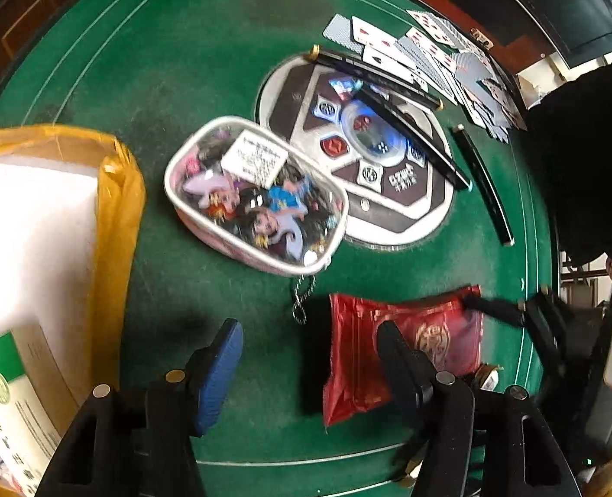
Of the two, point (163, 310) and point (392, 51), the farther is point (392, 51).
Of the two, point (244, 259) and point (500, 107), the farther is point (500, 107).
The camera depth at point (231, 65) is 18.4 centimetres.
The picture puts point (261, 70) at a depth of 19.2 centimetres.
